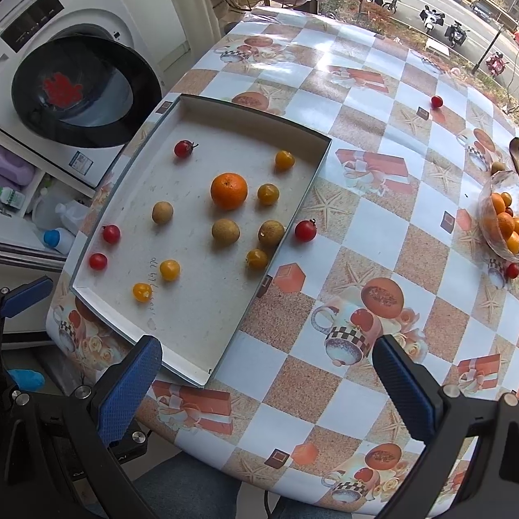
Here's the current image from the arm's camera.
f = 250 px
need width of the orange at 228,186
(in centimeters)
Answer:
3.8 cm
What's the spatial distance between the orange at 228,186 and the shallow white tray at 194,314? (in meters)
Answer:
0.138 m
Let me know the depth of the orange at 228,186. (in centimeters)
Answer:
24.1 cm
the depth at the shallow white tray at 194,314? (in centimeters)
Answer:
25.8 cm
